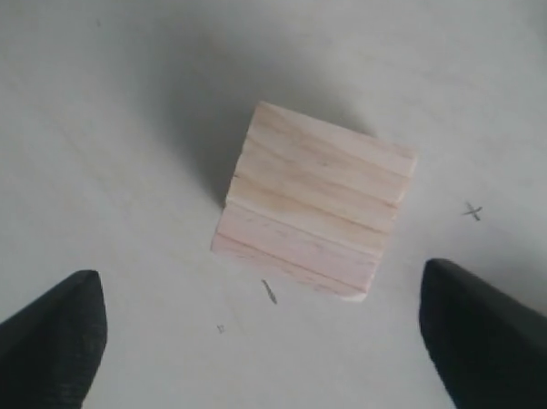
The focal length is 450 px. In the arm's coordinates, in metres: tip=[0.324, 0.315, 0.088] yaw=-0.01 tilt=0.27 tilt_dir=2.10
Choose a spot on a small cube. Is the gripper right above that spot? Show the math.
Small cube: at (317, 187)
Where the gripper would land: (275, 248)
Error right in the picture ≈ 0.015 m
Error up in the picture ≈ 0.023 m
Picture right, in the arm's axes = (cos(yaw), sin(yaw)) = (cos(-0.01), sin(-0.01)) = (1.000, -0.010)
Picture up, in the arm's axes = (-sin(yaw), cos(yaw)) = (0.010, 1.000)
Move = error right × picture right + error up × picture up = 0.015 × (1.000, -0.010) + 0.023 × (0.010, 1.000) = (0.015, 0.023) m
Goal = tip + move = (0.324, 0.315) + (0.015, 0.023) = (0.339, 0.338) m
Distance to move = √(0.015² + 0.023²) = 0.027 m
Lined up (within 0.02 m)? 0.027 ≥ 0.02, so no
